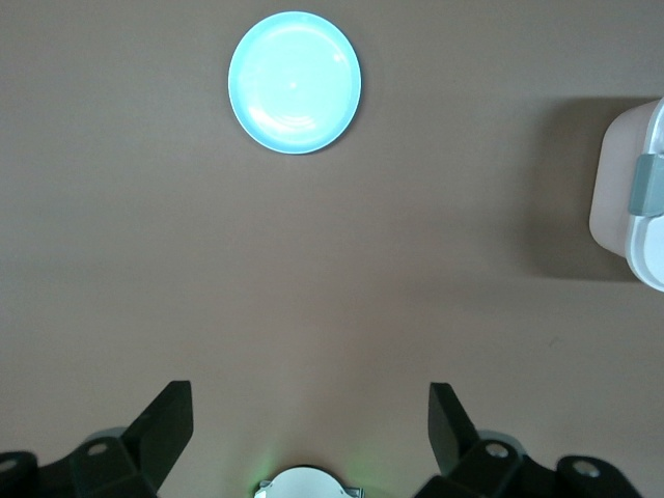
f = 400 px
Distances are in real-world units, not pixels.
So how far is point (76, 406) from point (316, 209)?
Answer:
approx. 0.568 m
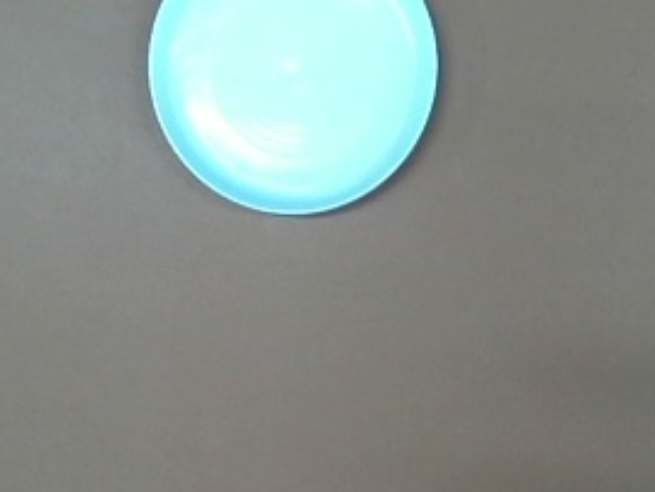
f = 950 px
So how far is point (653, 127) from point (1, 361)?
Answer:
approx. 0.470 m
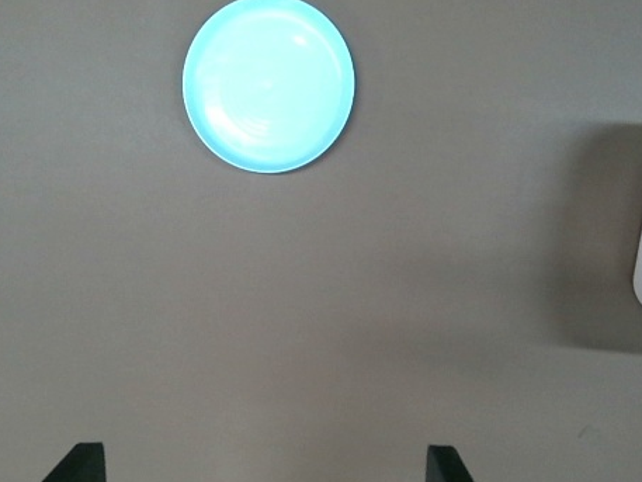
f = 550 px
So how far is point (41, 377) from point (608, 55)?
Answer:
approx. 0.753 m
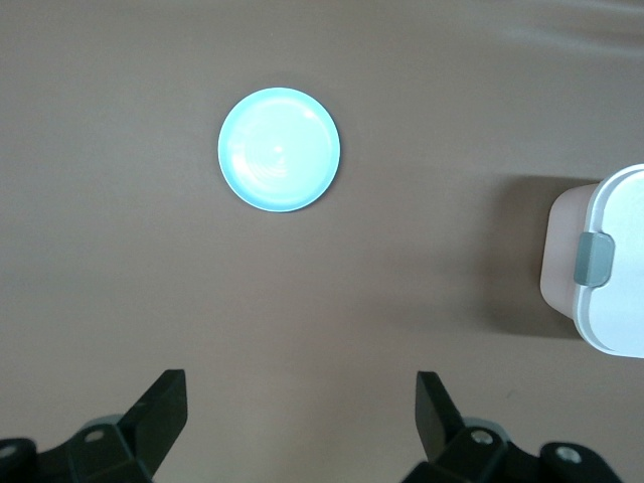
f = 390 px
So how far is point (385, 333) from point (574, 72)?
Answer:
approx. 0.500 m
